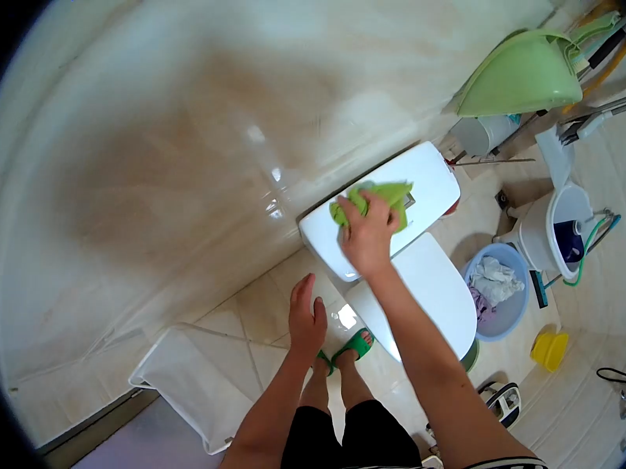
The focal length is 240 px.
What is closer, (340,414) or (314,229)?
(314,229)

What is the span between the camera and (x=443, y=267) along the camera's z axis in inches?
26.24

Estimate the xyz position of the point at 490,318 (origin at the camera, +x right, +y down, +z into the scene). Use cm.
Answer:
(94.0, 45.8, 97.7)

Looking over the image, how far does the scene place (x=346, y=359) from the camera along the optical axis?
1.01 meters

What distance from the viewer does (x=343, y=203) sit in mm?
413

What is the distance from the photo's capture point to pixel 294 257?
3.533 feet

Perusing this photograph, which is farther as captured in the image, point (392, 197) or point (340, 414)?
point (340, 414)

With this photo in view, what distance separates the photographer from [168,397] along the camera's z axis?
59.9 centimetres

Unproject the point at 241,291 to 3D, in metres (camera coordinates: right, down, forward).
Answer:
(-0.328, 0.255, 1.045)

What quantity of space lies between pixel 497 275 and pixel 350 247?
40.19 inches

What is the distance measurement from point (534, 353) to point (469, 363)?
2.397 ft

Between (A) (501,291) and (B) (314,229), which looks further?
(A) (501,291)

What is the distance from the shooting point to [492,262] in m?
1.02

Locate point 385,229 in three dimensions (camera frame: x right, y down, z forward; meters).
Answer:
(0.121, -0.008, 0.394)

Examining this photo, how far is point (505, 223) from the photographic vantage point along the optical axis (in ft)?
3.77

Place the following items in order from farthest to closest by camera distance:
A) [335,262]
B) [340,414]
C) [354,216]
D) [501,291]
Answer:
[501,291] → [340,414] → [335,262] → [354,216]

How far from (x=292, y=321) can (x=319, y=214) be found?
19.8 cm

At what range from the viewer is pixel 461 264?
1099mm

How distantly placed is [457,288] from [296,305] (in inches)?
21.11

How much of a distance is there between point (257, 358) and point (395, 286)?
88.9cm

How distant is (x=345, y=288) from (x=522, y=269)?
41.38 inches

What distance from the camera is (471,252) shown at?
1104mm

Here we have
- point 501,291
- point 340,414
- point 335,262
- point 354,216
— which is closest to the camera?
point 354,216
